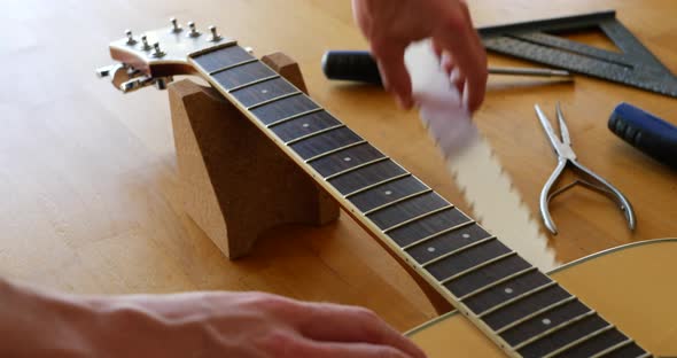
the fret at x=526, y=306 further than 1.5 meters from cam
Nope.
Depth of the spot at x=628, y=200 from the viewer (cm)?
99.6 centimeters.
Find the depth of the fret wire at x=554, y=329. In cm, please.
75.5 centimeters.
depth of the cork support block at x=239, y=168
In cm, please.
97.4 centimeters.
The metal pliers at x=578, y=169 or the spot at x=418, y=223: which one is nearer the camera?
The spot at x=418, y=223.
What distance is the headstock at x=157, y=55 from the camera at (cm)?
103.7 centimeters.
